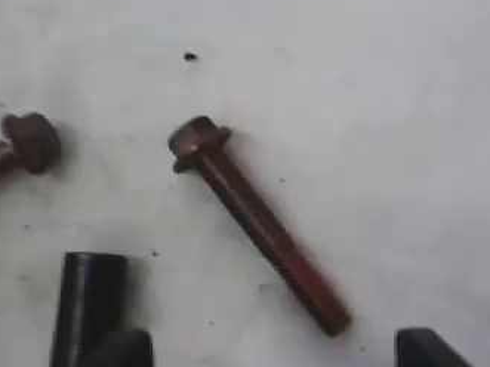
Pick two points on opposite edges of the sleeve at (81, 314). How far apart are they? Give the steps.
Physical span ≈ 2.1 cm
Edges: (57, 311), (127, 321)
Apparent span = √((127 − 57)² + (321 − 311)²) = 71 px
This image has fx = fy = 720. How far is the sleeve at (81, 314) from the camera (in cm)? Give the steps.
Distance = focal length × physical span ÷ apparent span = 720 × 2.1 ÷ 71 = 21.3 cm
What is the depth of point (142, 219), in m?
0.214
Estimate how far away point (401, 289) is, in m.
0.203
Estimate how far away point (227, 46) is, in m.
0.223
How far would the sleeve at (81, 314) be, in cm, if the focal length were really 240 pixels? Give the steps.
Distance = focal length × physical span ÷ apparent span = 240 × 2.1 ÷ 71 = 7.1 cm
